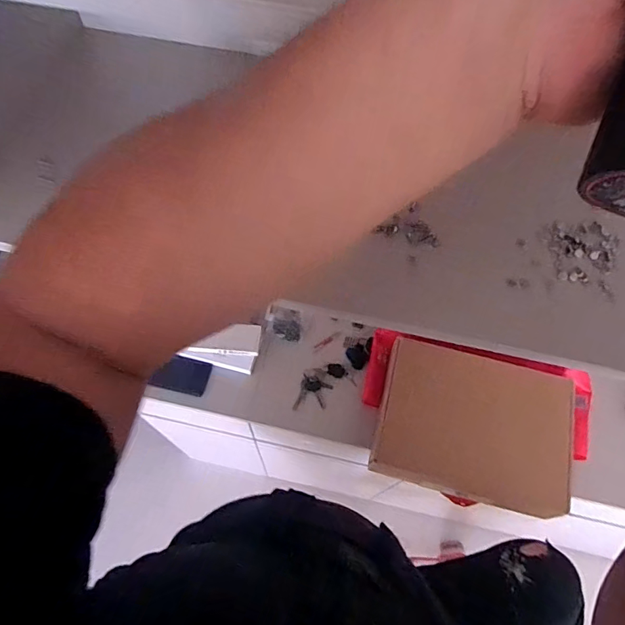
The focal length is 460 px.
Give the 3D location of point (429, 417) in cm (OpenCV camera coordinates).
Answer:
(21.6, 19.4, 85.4)

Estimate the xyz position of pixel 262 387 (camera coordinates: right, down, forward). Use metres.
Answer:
(-0.108, 0.160, 0.993)

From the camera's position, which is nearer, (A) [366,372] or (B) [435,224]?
(B) [435,224]

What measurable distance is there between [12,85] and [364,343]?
754mm

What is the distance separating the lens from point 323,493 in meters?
1.425

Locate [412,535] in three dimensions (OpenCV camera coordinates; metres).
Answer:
(0.341, 0.760, 1.579)

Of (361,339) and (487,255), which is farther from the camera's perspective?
(361,339)

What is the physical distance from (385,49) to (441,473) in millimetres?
815

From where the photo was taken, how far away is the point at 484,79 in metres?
0.157

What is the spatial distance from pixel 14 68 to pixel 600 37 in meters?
0.601

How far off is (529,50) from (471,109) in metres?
0.024

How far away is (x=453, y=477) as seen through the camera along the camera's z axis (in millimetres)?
837

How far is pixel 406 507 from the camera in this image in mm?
1584

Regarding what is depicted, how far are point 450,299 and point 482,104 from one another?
12.42 inches

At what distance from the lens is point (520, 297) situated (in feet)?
1.503

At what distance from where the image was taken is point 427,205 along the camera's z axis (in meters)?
0.496

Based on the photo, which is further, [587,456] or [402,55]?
[587,456]

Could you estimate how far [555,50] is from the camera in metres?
0.147

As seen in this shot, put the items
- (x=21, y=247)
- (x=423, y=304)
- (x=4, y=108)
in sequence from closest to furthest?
(x=21, y=247)
(x=423, y=304)
(x=4, y=108)

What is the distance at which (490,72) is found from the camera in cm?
15.5

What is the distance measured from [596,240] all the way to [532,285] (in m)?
0.097

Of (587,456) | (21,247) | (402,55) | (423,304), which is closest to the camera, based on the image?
(402,55)

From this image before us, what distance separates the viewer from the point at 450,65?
15.4 cm
